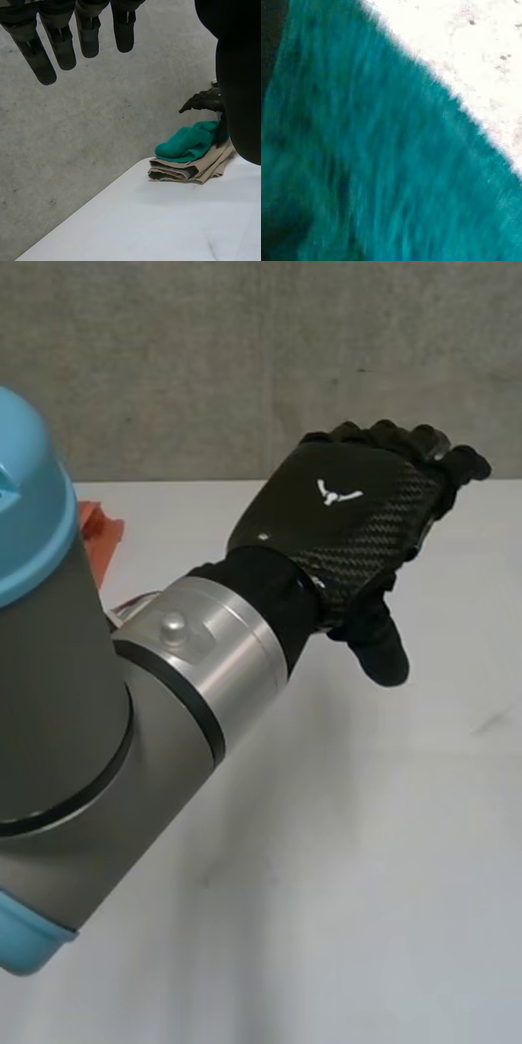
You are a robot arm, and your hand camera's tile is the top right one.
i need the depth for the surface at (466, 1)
approx. 53.8 centimeters
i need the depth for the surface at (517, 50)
approx. 51.7 centimeters
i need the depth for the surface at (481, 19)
approx. 53.2 centimeters
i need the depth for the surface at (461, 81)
approx. 53.1 centimeters
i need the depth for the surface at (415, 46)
approx. 54.9 centimeters
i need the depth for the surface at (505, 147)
approx. 51.0 centimeters
